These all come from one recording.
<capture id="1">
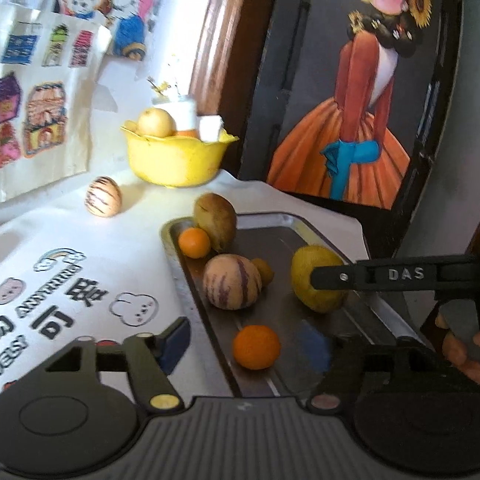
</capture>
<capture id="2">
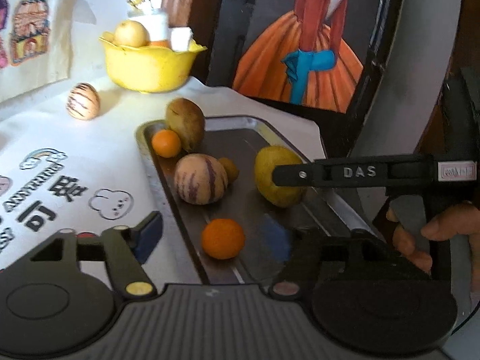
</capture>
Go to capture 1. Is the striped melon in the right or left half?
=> Left
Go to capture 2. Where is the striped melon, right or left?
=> Left
